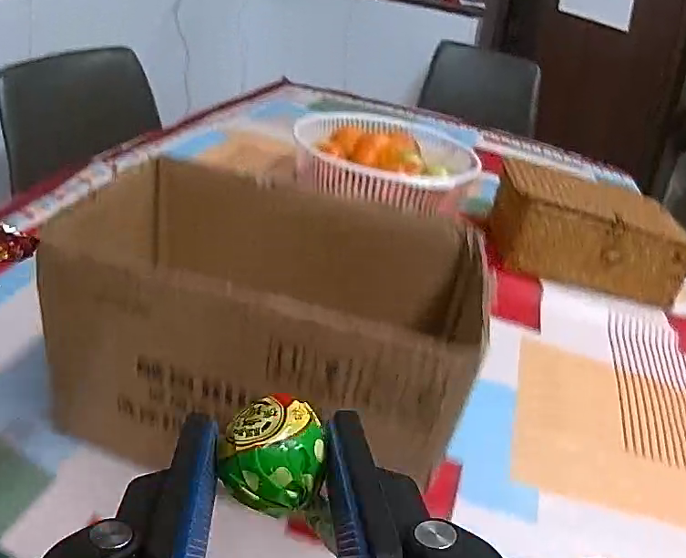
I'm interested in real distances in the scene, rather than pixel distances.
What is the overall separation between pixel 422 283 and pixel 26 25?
116.0cm

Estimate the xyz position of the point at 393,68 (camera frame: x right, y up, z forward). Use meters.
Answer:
(0.205, 0.793, 2.031)

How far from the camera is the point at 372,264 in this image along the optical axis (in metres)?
0.38

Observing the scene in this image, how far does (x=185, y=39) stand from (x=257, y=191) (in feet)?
5.12

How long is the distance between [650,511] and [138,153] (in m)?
0.76

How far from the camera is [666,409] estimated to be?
0.47 m

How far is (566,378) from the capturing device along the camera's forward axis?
0.48 metres

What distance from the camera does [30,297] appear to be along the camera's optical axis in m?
0.45

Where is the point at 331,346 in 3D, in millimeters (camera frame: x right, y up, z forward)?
(-5, -29, 245)

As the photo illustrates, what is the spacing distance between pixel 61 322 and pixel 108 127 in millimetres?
853

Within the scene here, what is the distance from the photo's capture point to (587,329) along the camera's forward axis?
56.4cm

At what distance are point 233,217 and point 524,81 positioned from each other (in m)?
1.59

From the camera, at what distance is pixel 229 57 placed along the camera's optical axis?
2000 mm

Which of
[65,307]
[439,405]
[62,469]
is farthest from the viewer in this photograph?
[62,469]

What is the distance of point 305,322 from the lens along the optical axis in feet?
0.79

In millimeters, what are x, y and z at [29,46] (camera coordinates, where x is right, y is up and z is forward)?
(-710, 544, 1073)

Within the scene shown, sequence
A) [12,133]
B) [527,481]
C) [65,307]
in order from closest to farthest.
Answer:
[65,307] < [527,481] < [12,133]

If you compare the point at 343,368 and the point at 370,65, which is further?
the point at 370,65

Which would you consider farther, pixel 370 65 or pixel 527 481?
pixel 370 65

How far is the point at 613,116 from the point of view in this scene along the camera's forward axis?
7.470ft

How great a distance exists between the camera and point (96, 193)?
0.31m

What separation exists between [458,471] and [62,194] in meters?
0.54
